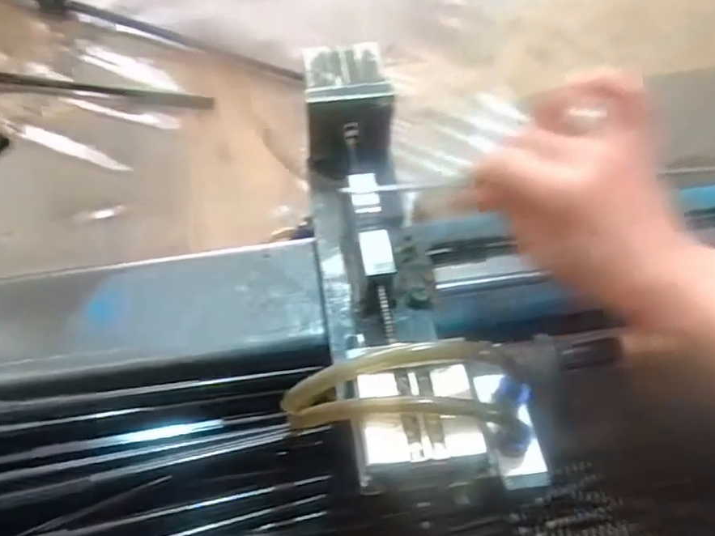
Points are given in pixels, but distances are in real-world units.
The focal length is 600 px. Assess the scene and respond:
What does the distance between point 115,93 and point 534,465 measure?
48.4 cm

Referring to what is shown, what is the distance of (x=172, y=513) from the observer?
345 mm

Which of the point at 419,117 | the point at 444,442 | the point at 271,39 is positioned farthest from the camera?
the point at 271,39

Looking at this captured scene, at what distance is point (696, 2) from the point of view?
0.680 metres

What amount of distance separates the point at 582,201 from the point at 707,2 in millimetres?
515

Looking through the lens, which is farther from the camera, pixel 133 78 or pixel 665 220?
pixel 133 78

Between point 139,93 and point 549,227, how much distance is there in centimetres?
41.6

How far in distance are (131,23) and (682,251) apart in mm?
550

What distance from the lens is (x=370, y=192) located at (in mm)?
348

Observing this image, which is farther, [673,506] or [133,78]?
[133,78]

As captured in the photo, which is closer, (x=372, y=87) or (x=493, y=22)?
(x=372, y=87)

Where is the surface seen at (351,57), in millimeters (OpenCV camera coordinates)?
(-4, -136, 390)

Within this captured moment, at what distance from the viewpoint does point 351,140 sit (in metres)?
0.375

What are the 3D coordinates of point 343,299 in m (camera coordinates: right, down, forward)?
(-0.009, 0.019, 0.365)

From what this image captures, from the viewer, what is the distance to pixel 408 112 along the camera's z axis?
0.563 meters

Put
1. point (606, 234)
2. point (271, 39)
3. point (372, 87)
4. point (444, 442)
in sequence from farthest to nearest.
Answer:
point (271, 39) → point (372, 87) → point (606, 234) → point (444, 442)

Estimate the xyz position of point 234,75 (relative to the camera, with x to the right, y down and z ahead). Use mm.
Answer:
(-125, -195, 607)

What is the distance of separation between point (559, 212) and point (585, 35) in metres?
0.414

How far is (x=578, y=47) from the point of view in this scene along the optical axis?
0.640 metres

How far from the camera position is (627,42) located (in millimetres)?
649

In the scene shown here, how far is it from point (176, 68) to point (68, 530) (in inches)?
17.26

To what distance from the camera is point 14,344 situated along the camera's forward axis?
1.146ft

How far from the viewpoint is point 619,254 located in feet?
1.062
